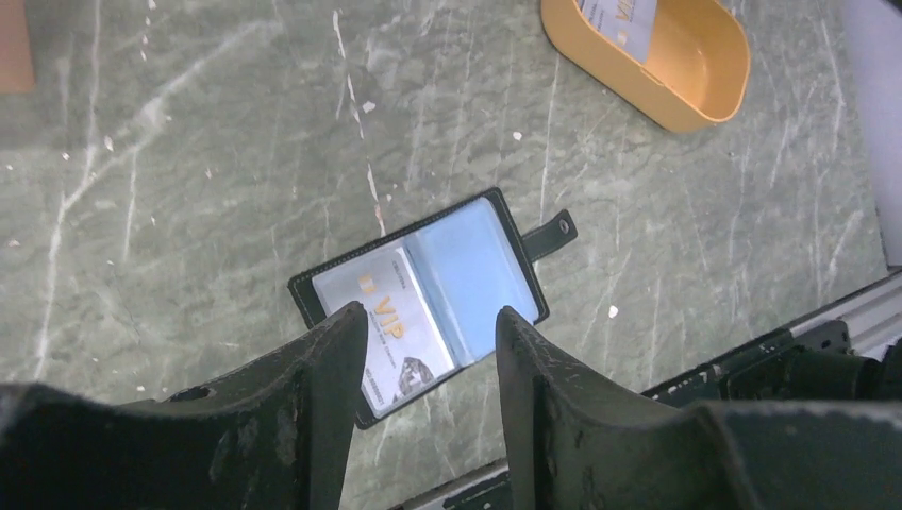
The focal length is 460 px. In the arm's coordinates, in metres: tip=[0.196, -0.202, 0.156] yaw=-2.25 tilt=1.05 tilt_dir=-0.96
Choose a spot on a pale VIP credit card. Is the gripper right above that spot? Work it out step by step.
Pale VIP credit card: pixel (373, 281)
Going straight down, the gripper lands at: (335, 305)
Error right in the picture ≈ 0.021 m
Error up in the picture ≈ 0.016 m
Picture right, in the arm's axes = (cos(yaw), sin(yaw)) = (cos(-2.25), sin(-2.25)) = (-0.628, -0.778)
Picture up, in the arm's axes = (-sin(yaw), cos(yaw)) = (0.778, -0.628)
Move = error right × picture right + error up × picture up = 0.021 × (-0.628, -0.778) + 0.016 × (0.778, -0.628) = (-0.001, -0.026) m
New position = tip + move = (0.196, -0.202) + (-0.001, -0.026) = (0.195, -0.228) m
Length of the move = √((-0.001)² + (-0.026)²) = 0.026 m
Lined up (within 0.02 m)? 0.026 ≥ 0.02, so no
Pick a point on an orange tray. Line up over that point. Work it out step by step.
Orange tray: pixel (690, 85)
Going straight down, the gripper lands at: (335, 305)
Error right in the picture ≈ 0.308 m
Error up in the picture ≈ 0.203 m
Picture right, in the arm's axes = (cos(yaw), sin(yaw)) = (cos(-2.25), sin(-2.25)) = (-0.628, -0.778)
Picture up, in the arm's axes = (-sin(yaw), cos(yaw)) = (0.778, -0.628)
Move = error right × picture right + error up × picture up = 0.308 × (-0.628, -0.778) + 0.203 × (0.778, -0.628) = (-0.035, -0.367) m
New position = tip + move = (0.196, -0.202) + (-0.035, -0.367) = (0.161, -0.569) m
Length of the move = √((-0.035)² + (-0.367)²) = 0.369 m
Lined up before moving (within 0.02 m)? 0.369 ≥ 0.02, so no
